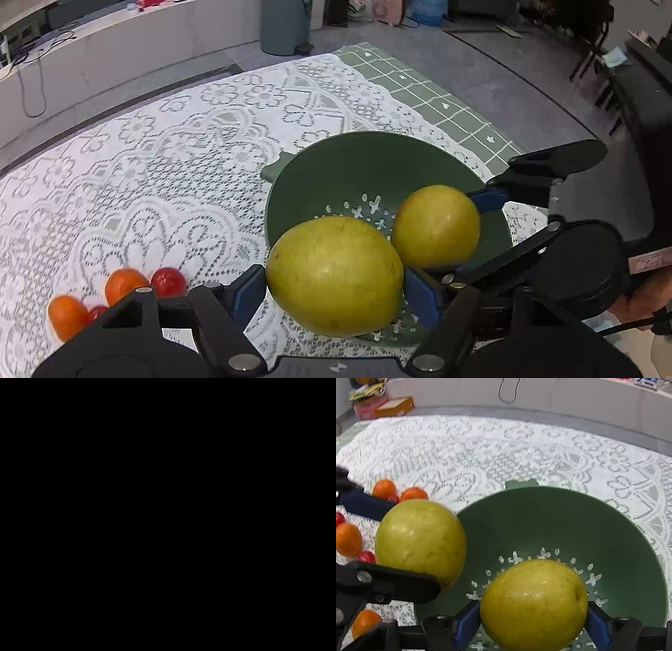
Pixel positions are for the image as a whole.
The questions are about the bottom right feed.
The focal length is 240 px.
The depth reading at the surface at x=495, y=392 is 1.51m.
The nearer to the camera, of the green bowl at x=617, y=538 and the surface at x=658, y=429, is the green bowl at x=617, y=538.
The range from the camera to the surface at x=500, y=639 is 0.11m.
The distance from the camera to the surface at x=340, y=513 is 0.35m.
